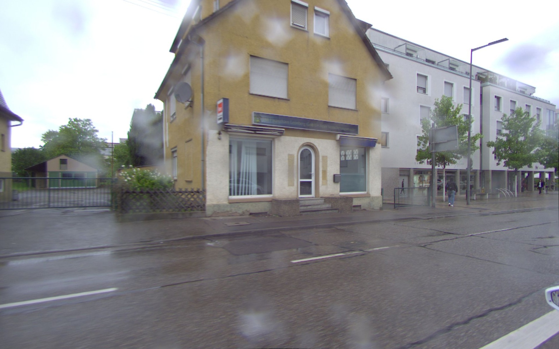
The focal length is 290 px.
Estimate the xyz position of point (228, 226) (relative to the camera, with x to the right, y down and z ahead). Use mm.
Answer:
(-1933, 1768, 10523)

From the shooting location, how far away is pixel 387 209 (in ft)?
45.9

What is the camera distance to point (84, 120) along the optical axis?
66.2 m

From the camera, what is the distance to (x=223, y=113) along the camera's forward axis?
9.81 meters

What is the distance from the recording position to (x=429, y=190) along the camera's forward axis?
1667 centimetres

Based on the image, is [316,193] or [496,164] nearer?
[316,193]

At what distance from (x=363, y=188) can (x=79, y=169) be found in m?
49.1

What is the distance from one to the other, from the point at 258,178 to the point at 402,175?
18.5 metres

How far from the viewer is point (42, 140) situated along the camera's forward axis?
60953mm

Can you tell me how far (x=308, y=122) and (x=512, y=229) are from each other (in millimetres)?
7964

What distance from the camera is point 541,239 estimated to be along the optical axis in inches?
286

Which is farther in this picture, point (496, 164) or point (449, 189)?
point (496, 164)

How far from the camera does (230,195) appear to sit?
10859mm

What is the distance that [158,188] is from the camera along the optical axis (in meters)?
9.51

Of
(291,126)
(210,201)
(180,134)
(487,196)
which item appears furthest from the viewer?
(487,196)

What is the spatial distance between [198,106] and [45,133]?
229 feet

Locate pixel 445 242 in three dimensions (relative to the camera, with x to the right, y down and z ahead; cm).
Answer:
(401, 156, 702)

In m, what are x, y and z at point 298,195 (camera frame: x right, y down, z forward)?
(0.76, 0.79, 12.52)

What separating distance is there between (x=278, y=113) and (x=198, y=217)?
505 cm

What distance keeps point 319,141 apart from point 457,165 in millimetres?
26833

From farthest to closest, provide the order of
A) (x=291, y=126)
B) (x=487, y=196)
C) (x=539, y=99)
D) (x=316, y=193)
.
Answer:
(x=539, y=99) → (x=487, y=196) → (x=316, y=193) → (x=291, y=126)

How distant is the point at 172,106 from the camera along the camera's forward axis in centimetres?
1522

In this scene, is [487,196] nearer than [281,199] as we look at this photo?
No
